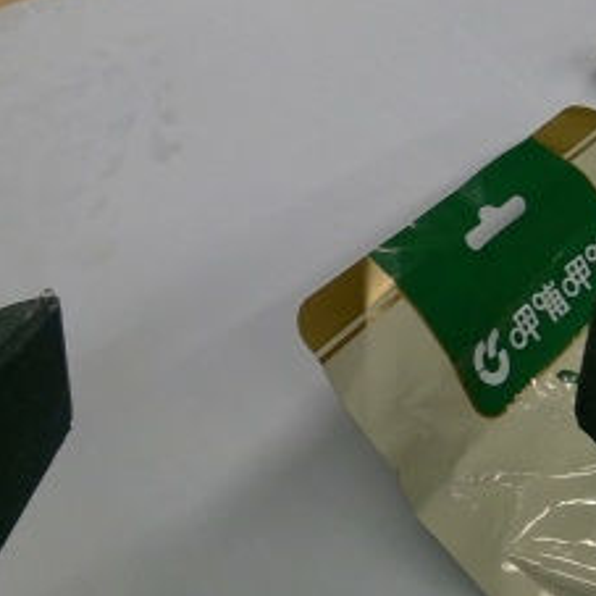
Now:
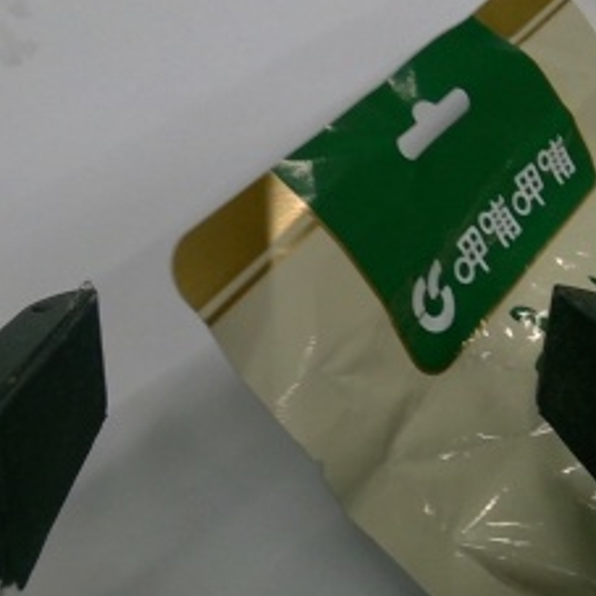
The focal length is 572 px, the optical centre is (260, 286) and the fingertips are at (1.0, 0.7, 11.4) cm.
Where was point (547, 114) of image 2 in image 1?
[595, 215]
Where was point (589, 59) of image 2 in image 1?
out of view
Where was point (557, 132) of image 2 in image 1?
out of view
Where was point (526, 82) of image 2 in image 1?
[576, 190]
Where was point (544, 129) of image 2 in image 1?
[592, 228]
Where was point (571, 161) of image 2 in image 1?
out of view
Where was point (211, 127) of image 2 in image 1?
[319, 213]
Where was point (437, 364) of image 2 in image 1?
[493, 410]
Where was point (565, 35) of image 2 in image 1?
out of view
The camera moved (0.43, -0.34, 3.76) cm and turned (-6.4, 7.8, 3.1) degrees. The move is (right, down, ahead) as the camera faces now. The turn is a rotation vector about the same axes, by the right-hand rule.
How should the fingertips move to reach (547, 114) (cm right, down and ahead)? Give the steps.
Same point in image 1: (595, 215)
Lens distortion: small
With the camera's turn undone = (595, 215) rotated by (6.4, -7.8, -3.1) degrees = (498, 141)
Parallax in x = 498 - 547 = -49 px
Pixels from centre = 498 - 260 = 238 px
Depth = (focal length × move right - pixels from centre × move ahead) / parallax = (572 × 0.43 - 238 × 3.76) / (-49) = (245.96 - 894.88) / (-49) = -648.92 / (-49) = 13.2 cm
Right of the camera = (x - centre x) × depth / focal length = (547 - 260) × 13.2 / 572 = 6.6 cm
Down from the camera = (y - centre y) × depth / focal length = (114 - 286) × 13.2 / 572 = -4.0 cm
Offset = (right, down, depth) - fingertips = (6.6, -4.0, 13.2) - (1.0, 0.7, 11.4) = (5.6, -4.7, 1.8) cm
Is that point where the fingertips would close? no
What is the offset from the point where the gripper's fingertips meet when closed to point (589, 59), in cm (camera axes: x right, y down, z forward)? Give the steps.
Same point in image 1: out of view, so can't triangulate
Depth ≈ 13.5 cm
Right of the camera = (x - centre x) × depth / focal length = (589 - 260) × 13.5 / 572 = 7.8 cm
Down from the camera = (y - centre y) × depth / focal length = (59 - 286) × 13.5 / 572 = -5.4 cm
Offset = (right, down, depth) - fingertips = (7.8, -5.4, 13.5) - (1.0, 0.7, 11.4) = (6.8, -6.1, 2.1) cm
Is that point where the fingertips would close? no
